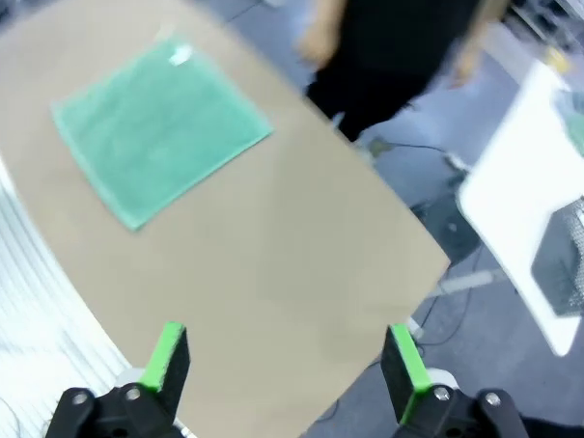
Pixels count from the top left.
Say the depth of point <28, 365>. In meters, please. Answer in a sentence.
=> The distance from the camera to point <28, 365> is 0.528 m.
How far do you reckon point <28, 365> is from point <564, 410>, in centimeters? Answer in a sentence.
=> Between point <28, 365> and point <564, 410>, the distance is 304.7 cm.
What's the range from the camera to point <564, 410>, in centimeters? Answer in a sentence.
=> Point <564, 410> sits 170.8 cm from the camera.
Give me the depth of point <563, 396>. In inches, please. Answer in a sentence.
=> Along the camera's viewing axis, point <563, 396> is 68.4 in out.
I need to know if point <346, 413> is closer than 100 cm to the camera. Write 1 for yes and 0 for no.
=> 0
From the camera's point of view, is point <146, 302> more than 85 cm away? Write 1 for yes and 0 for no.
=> 0
